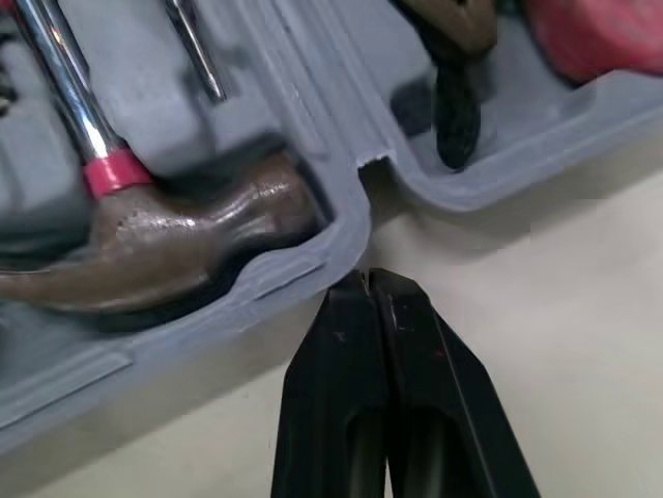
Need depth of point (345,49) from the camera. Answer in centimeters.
It's about 9 centimeters away.
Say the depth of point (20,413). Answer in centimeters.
Around 8 centimeters.
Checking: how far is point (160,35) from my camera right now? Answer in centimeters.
Depth: 9 centimeters.
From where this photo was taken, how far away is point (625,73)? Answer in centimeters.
Approximately 9 centimeters.
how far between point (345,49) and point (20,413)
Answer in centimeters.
Best guess: 10 centimeters.
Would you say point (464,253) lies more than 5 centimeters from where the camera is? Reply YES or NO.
YES
